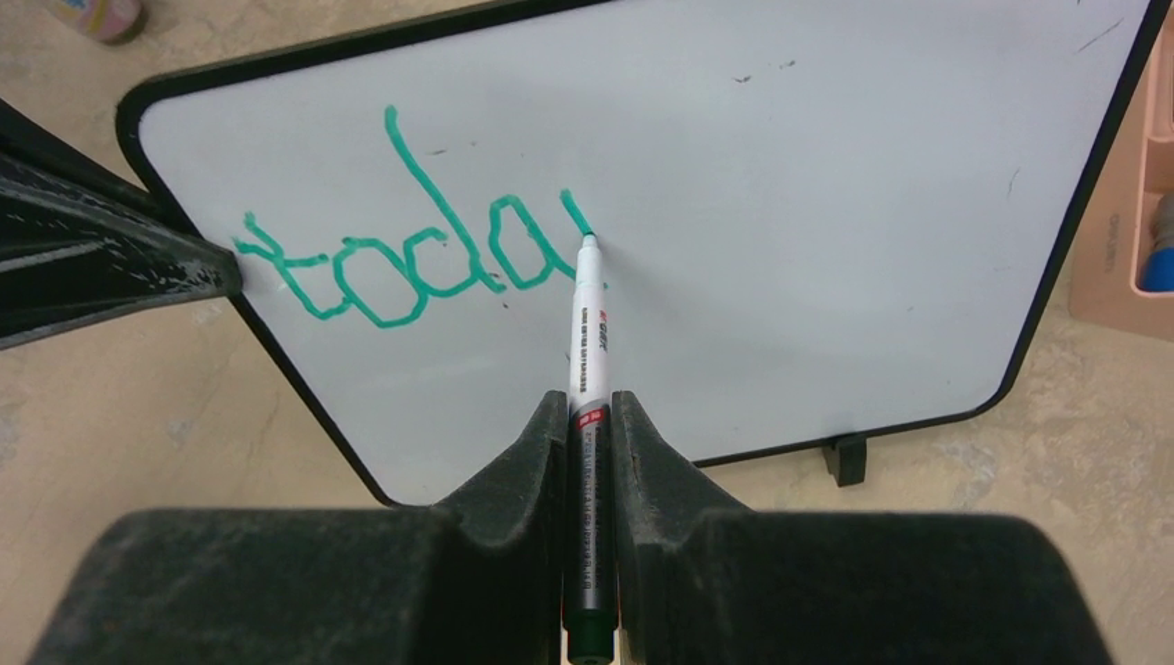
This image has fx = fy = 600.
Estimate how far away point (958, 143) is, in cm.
18.8
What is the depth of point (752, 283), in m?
0.218
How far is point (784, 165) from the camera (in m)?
0.189
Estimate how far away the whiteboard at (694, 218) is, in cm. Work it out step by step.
Actual size ≈ 28.9 cm
Endpoints: (245, 286), (1102, 158)
Size in the image = √((1102 - 245)² + (286 - 158)²) = 867 px
Depth = focal length × actual size / size in the image = 600 × 28.9 / 867 = 20.0 cm
